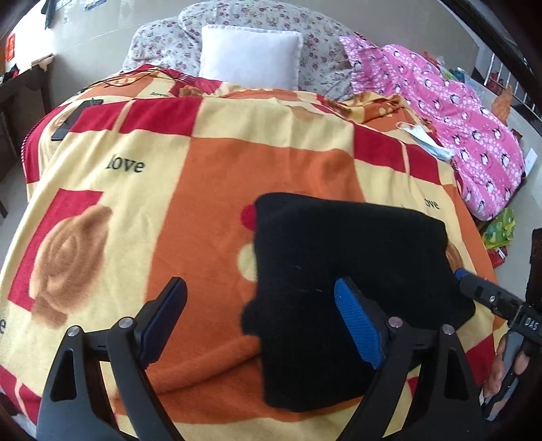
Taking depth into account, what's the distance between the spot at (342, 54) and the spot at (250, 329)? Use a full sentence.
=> The actual distance between the spot at (342, 54) and the spot at (250, 329) is close to 107.0 centimeters.
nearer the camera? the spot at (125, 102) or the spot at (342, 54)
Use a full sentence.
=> Looking at the spot at (125, 102) and the spot at (342, 54), what sits nearer the lens is the spot at (125, 102).
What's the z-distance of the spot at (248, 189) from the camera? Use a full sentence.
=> The camera is separated from the spot at (248, 189) by 22.4 centimeters.
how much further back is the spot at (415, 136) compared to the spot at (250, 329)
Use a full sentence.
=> The depth offset of the spot at (415, 136) relative to the spot at (250, 329) is 30.3 centimeters.
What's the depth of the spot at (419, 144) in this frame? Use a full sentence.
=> The camera sees the spot at (419, 144) at a depth of 40.6 centimeters.
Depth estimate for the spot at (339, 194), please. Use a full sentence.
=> Relative to the camera, the spot at (339, 194) sits at a depth of 22.6 centimeters.
